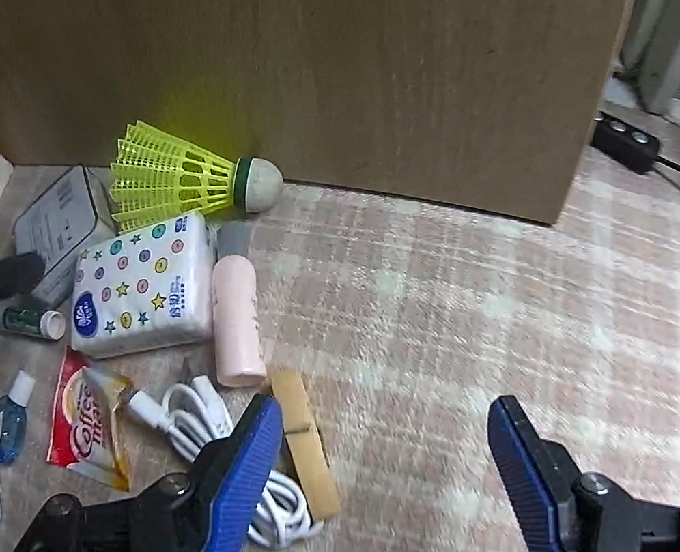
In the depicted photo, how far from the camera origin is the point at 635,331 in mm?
138

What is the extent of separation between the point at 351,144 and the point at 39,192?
215 mm

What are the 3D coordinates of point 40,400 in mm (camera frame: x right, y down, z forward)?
(-155, 61, 169)

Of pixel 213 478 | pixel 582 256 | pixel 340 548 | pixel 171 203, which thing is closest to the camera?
pixel 213 478

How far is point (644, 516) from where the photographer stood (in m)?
0.058

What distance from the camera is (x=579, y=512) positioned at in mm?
63

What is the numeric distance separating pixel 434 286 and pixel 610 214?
0.090m

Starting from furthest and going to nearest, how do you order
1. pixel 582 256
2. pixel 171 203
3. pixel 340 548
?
pixel 171 203
pixel 582 256
pixel 340 548

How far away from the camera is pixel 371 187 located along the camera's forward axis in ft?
0.620

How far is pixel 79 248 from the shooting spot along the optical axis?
0.199 meters

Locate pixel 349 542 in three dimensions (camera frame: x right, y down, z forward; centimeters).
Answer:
(0.1, 9.3, 12.7)

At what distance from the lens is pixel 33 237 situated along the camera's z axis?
21.1 centimetres

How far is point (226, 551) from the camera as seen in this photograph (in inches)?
2.68

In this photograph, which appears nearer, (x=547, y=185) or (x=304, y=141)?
(x=547, y=185)

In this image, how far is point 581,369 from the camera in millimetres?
137

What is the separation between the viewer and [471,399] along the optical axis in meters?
0.141

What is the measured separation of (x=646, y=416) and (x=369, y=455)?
0.357ft

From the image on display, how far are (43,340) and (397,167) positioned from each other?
199mm

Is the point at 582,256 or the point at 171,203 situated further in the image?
the point at 171,203

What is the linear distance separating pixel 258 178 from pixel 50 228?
14.2 cm

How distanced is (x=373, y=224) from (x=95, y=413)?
15.0 centimetres

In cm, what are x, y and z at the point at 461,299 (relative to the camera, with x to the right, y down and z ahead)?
(4.6, 0.9, 15.6)

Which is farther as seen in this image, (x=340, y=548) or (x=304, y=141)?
(x=304, y=141)
